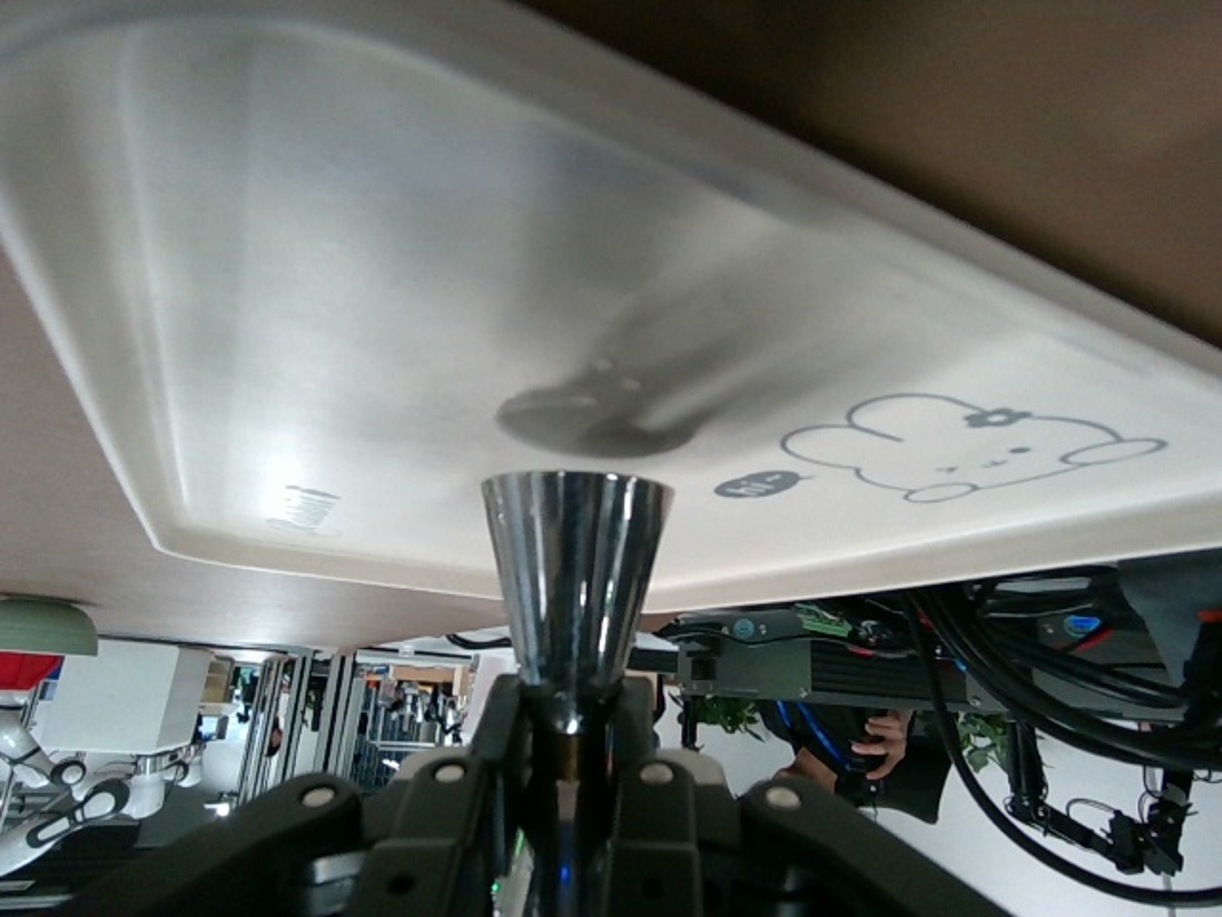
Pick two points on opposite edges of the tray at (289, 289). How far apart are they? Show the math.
Real size ~ 15.1 cm
Edges: (33, 306), (1125, 306)
Apparent size = 1125 - 33 = 1092 px
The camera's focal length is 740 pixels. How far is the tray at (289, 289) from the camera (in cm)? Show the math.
Distance from the camera = focal length * real size / apparent size = 740 * 15.1 / 1092 = 10.2 cm
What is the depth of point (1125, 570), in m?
0.257
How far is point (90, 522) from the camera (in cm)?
31.1
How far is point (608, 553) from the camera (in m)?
0.137
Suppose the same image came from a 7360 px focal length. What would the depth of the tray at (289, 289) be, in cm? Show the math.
Distance from the camera = focal length * real size / apparent size = 7360 * 15.1 / 1092 = 101.8 cm
